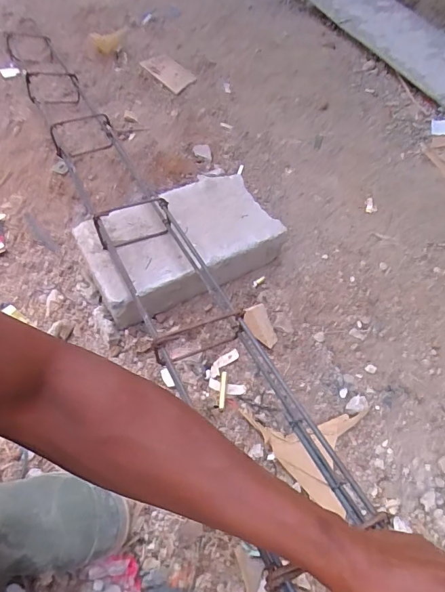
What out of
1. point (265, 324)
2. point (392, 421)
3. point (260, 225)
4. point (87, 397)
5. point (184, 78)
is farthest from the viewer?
point (184, 78)

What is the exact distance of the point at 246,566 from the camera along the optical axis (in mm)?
469

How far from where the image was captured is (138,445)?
0.279m

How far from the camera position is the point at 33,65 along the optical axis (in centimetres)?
120.1

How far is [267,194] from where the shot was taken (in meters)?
0.845

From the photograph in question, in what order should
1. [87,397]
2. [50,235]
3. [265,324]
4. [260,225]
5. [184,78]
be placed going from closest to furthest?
1. [87,397]
2. [265,324]
3. [260,225]
4. [50,235]
5. [184,78]

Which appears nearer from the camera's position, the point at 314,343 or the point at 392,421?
the point at 392,421

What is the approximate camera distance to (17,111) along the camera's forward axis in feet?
3.393

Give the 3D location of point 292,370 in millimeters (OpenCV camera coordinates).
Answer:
(108, 115, 633)

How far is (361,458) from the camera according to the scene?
0.553 metres

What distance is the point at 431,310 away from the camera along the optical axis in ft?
2.240

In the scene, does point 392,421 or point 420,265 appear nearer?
point 392,421

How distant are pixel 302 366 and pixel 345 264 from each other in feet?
0.736

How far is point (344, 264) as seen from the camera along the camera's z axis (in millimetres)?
751

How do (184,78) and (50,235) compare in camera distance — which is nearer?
(50,235)

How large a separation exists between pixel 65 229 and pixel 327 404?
1.908 feet

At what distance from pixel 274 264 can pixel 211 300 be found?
0.457 feet

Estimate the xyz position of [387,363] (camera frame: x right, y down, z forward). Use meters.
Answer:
(0.251, 0.103, 0.628)

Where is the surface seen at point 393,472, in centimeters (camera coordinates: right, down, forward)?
(22.4, 23.2, 54.2)

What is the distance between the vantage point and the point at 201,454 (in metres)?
0.286

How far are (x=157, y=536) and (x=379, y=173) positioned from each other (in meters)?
0.765

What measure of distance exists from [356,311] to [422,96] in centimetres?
58.0

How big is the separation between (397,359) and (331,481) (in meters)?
0.279
